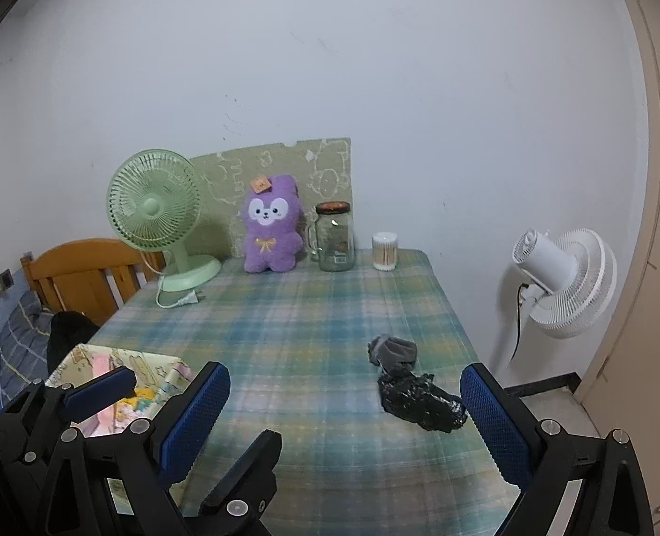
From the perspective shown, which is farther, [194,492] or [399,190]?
[399,190]

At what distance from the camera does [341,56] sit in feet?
1.74

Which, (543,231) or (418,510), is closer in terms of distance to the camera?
(418,510)

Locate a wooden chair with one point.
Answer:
(85, 276)

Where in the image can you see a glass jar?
[334, 238]

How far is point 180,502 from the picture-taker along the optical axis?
18.5 cm

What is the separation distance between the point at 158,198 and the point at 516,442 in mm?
601

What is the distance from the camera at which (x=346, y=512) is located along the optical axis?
0.18 metres

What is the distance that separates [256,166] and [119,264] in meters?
0.55

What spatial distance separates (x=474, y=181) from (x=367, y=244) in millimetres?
320

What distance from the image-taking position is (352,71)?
544 millimetres

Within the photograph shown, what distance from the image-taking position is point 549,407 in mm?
887

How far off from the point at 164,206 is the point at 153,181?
0.06 m

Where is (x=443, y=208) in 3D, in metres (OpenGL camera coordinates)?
(0.280, 0.150, -0.667)

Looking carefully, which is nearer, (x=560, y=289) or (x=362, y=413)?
(x=362, y=413)

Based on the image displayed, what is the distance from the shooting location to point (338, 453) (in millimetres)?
247

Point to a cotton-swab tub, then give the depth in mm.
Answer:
[385, 252], 596 mm

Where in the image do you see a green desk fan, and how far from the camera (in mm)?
(160, 215), 494 mm

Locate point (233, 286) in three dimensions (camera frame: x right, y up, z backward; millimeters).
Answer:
(-208, -38, -598)

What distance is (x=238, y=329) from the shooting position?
1.496ft

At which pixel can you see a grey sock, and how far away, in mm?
(394, 351), 334 mm

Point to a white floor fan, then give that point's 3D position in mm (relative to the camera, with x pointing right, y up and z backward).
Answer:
(562, 280), at (535, -21, -506)

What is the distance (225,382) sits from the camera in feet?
0.34
